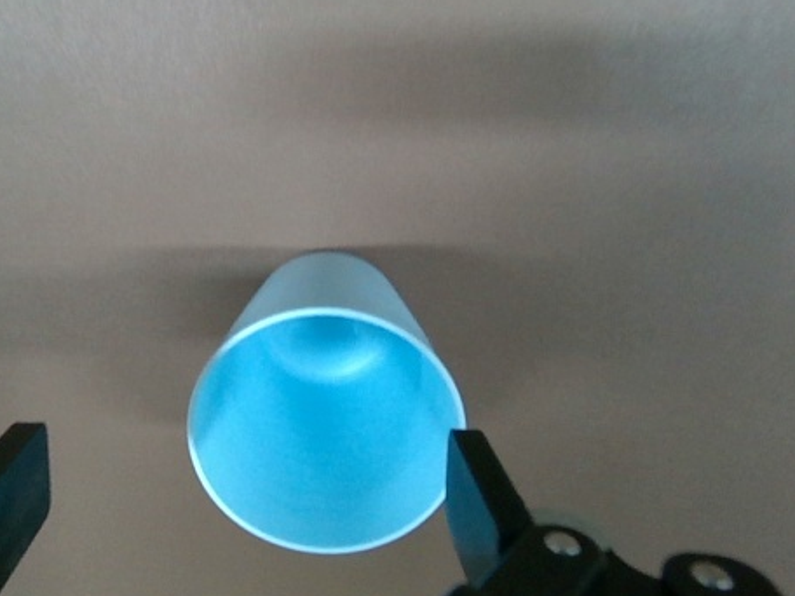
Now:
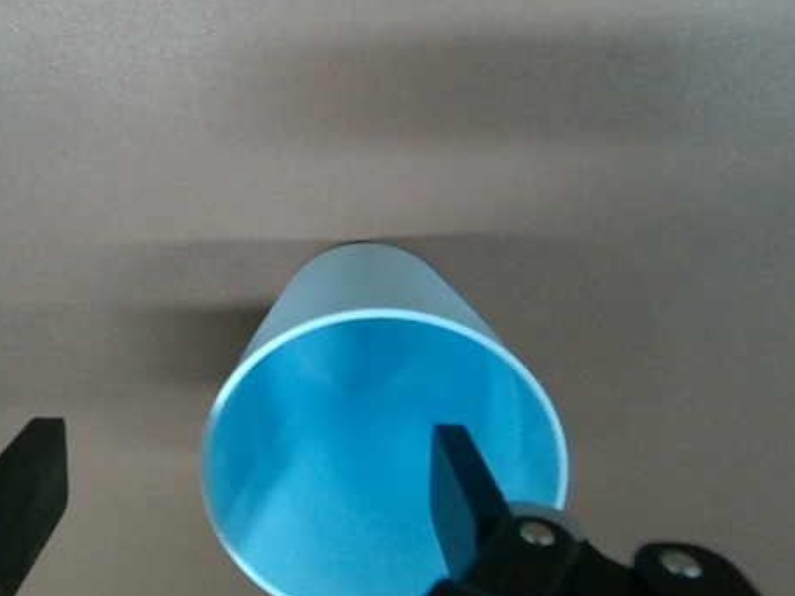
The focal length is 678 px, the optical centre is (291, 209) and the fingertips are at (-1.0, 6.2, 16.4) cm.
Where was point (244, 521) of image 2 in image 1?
[220, 469]
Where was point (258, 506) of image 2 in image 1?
[231, 458]
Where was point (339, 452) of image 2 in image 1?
[299, 421]
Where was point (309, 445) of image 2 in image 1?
[274, 414]
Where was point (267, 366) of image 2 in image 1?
[243, 349]
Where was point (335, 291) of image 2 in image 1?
[302, 291]
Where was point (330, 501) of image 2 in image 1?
[289, 458]
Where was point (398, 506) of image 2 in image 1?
[344, 465]
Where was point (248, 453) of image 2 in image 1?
[224, 417]
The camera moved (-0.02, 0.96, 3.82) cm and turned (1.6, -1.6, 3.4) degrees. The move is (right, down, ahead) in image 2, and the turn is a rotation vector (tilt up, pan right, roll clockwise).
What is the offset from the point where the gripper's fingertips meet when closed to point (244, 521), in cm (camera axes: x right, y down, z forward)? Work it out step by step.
Match in image 1: (220, 469)
Lens distortion: small
Corrected for the turn = (220, 469) rotated by (-1.6, 1.6, -3.4) degrees = (255, 494)
Parallax in y = 494 - 521 = -27 px
Pixels from centre = 494 - 209 = 285 px
Depth = (focal length * move down - pixels from centre * move ahead) / parallax = (678 * 0.96 - 285 * 3.82) / (-27) = (650.88 - 1088.7) / (-27) = -437.82 / (-27) = 16.2 cm
Right of the camera = (x - centre x) * depth / focal length = (244 - 291) * 16.2 / 678 = -1.1 cm
Down from the camera = (y - centre y) * depth / focal length = (521 - 209) * 16.2 / 678 = 7.5 cm
Offset = (right, down, depth) - fingertips = (-1.1, 7.5, 16.2) - (-1.0, 6.2, 16.4) = (-0.1, 1.3, -0.2) cm
Between the fingers? maybe
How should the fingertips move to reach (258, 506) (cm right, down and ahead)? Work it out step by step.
Match in image 1: (231, 458)
Lens distortion: small
Corrected for the turn = (231, 458) rotated by (-1.6, 1.6, -3.4) degrees = (265, 482)
Parallax in y = 482 - 506 = -24 px
Pixels from centre = 482 - 209 = 273 px
Depth = (focal length * move down - pixels from centre * move ahead) / parallax = (678 * 0.96 - 273 * 3.82) / (-24) = (650.88 - 1042.86) / (-24) = -391.98 / (-24) = 16.3 cm
Right of the camera = (x - centre x) * depth / focal length = (258 - 291) * 16.3 / 678 = -0.8 cm
Down from the camera = (y - centre y) * depth / focal length = (506 - 209) * 16.3 / 678 = 7.1 cm
Offset = (right, down, depth) - fingertips = (-0.8, 7.1, 16.3) - (-1.0, 6.2, 16.4) = (0.2, 0.9, -0.1) cm
Between the fingers? yes
